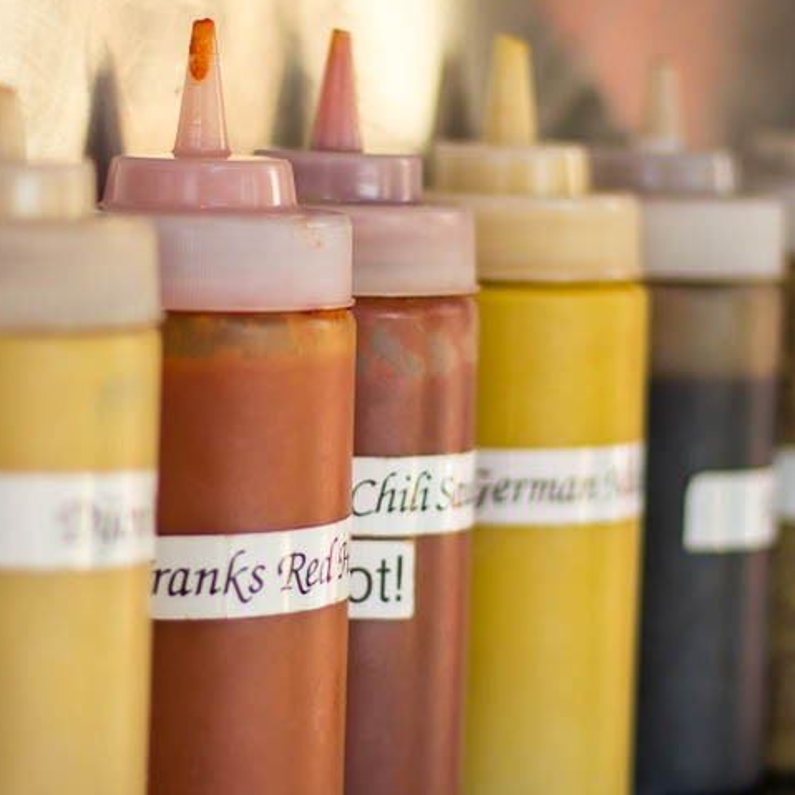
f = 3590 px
- true distance the plastic squeeze bottle at (248, 536) to the bottle nozzle at (203, 100): 4.2 inches
- range the spot at (377, 246) to the spot at (495, 590): 4.3 inches
- viewer distance to the spot at (540, 488): 35.7 inches
